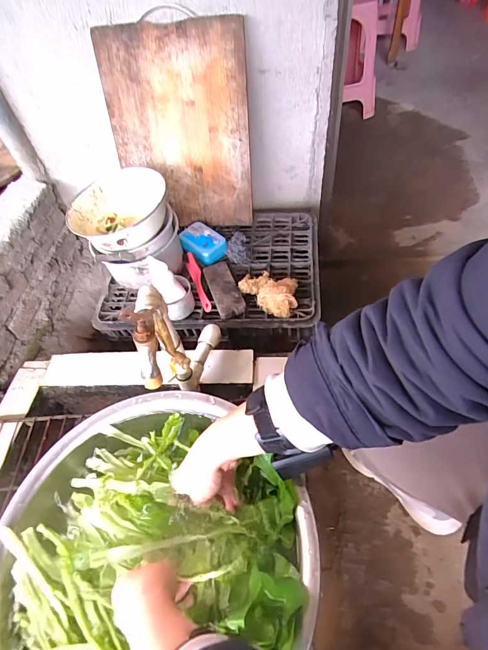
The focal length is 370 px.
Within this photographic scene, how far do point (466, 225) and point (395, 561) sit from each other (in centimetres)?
107.7

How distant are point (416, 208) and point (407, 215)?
0.04m

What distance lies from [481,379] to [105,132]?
35.71 inches

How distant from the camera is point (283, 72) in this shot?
80.8 centimetres

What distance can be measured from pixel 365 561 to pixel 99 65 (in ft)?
3.65

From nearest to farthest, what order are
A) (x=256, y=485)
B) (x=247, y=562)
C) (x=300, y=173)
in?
(x=247, y=562)
(x=256, y=485)
(x=300, y=173)

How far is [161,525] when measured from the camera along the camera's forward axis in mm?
456

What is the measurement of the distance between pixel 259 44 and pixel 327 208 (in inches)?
25.66

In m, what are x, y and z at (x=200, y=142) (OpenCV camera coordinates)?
(-0.099, -0.420, 0.844)

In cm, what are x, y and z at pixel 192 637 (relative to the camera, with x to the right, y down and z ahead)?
(-4.1, 24.7, 29.3)

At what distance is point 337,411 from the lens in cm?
32.7

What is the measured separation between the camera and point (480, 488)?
0.36 metres

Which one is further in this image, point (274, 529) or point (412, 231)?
point (412, 231)

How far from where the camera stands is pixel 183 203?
3.024 feet

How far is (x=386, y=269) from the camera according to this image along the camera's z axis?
120.3 cm

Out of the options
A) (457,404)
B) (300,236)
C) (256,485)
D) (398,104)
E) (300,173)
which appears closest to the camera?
(457,404)

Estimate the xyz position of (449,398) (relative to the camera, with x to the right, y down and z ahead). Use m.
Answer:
(0.151, 0.054, 0.271)

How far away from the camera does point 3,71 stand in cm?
78.1

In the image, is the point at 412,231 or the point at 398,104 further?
the point at 398,104

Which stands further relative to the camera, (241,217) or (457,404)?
(241,217)

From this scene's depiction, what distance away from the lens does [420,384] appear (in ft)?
0.92

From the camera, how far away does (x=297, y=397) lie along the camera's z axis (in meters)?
0.34

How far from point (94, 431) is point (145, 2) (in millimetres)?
804
